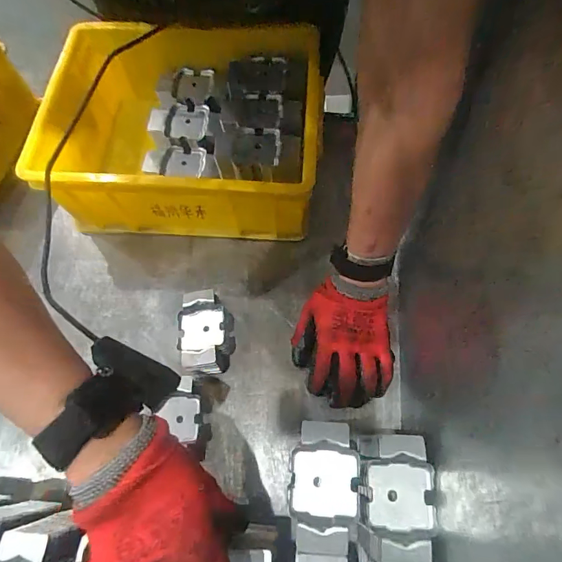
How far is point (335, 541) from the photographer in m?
0.29

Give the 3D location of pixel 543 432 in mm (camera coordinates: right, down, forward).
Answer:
(122, 71, 185)

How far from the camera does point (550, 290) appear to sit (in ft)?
0.62

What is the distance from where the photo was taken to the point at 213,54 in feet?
1.86

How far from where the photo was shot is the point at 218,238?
54.3cm

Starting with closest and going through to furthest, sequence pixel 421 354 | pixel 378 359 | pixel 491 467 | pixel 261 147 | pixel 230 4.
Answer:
1. pixel 491 467
2. pixel 421 354
3. pixel 378 359
4. pixel 261 147
5. pixel 230 4

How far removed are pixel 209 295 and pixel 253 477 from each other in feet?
0.67

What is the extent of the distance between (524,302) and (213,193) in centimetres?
33.2

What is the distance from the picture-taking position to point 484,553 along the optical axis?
0.23 m

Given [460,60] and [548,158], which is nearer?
[548,158]

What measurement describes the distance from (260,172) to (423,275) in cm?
22.5

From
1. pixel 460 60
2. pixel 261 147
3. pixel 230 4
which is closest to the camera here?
pixel 460 60

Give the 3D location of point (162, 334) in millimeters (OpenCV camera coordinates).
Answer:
(-148, 67, 501)

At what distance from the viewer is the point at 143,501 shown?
254 millimetres

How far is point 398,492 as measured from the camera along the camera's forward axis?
0.32 metres

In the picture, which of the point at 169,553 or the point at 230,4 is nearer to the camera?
the point at 169,553

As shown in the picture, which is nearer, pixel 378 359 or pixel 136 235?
pixel 378 359

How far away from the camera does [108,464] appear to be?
0.26 metres

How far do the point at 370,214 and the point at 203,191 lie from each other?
0.613 feet

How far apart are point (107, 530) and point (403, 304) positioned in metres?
0.37

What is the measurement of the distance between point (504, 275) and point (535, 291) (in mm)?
33

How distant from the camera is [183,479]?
266 millimetres

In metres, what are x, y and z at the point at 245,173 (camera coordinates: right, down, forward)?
(-0.043, -0.130, 0.478)
